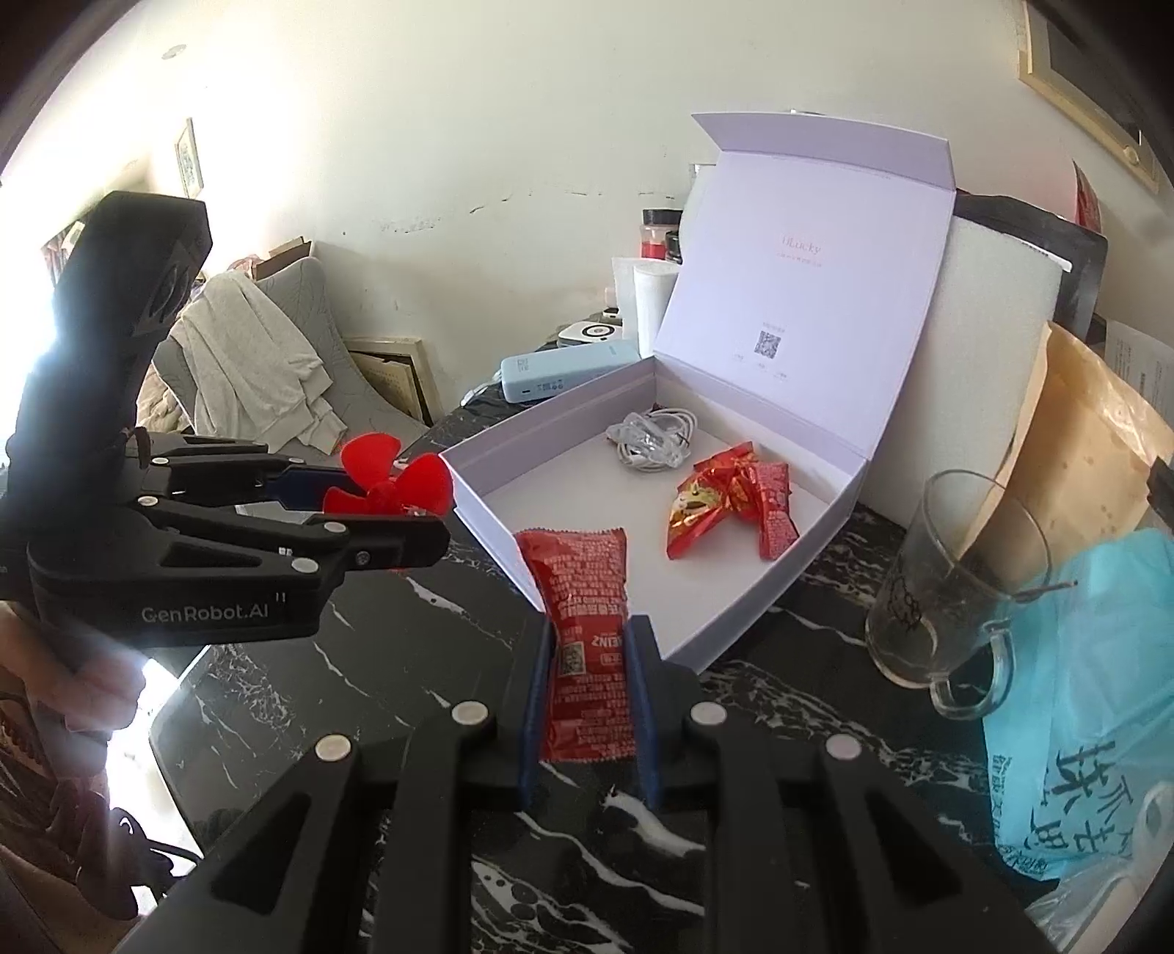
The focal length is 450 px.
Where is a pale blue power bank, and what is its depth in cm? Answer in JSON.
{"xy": [536, 376], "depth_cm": 45.8}
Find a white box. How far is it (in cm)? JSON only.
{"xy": [805, 286], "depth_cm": 28.6}
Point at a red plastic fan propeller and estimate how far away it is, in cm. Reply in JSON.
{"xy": [422, 485], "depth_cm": 16.4}
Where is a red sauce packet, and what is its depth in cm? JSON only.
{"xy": [580, 571], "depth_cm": 13.4}
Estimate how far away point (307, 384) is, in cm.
80.7
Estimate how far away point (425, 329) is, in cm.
88.3
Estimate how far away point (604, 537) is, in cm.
14.4
